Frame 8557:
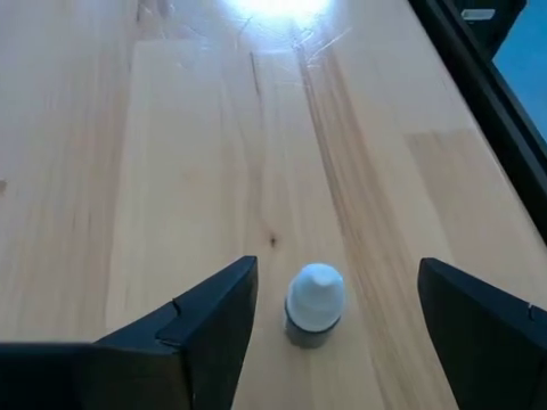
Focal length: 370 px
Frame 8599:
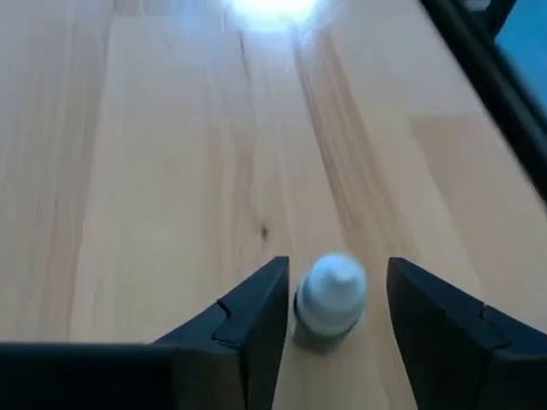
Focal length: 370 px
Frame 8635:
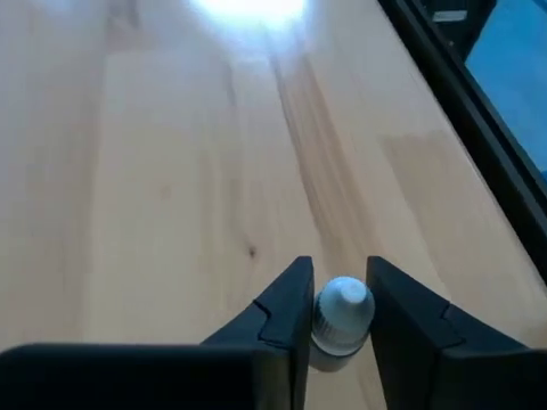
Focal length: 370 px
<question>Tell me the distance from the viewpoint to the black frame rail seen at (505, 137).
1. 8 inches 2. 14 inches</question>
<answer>1. 8 inches</answer>
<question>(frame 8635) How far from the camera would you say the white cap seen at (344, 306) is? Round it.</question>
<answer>3 inches</answer>
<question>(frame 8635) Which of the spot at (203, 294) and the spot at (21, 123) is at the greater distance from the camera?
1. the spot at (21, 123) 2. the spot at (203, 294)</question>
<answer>1. the spot at (21, 123)</answer>
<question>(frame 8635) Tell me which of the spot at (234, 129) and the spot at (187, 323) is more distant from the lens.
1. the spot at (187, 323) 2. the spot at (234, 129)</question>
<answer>2. the spot at (234, 129)</answer>
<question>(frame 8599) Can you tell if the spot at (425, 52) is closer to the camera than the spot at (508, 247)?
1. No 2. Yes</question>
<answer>1. No</answer>
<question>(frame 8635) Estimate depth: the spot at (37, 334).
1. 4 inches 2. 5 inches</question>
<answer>2. 5 inches</answer>
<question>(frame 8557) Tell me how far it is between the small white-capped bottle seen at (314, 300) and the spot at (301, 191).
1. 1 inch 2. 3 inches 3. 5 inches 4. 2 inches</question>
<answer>2. 3 inches</answer>
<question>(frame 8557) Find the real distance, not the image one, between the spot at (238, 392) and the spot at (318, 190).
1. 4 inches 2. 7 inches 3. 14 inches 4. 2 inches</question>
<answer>1. 4 inches</answer>
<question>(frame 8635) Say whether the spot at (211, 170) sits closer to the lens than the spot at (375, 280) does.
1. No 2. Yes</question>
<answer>1. No</answer>
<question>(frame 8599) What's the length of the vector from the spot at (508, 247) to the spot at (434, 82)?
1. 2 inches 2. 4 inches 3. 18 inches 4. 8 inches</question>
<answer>2. 4 inches</answer>
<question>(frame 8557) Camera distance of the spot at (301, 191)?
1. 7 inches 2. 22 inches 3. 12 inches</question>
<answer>1. 7 inches</answer>
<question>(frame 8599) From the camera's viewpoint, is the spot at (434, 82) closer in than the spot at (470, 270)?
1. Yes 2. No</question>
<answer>2. No</answer>
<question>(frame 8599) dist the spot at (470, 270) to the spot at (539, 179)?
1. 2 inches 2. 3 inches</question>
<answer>2. 3 inches</answer>
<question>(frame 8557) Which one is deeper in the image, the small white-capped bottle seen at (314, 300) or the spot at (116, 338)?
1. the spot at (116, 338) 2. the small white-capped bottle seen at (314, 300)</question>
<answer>2. the small white-capped bottle seen at (314, 300)</answer>
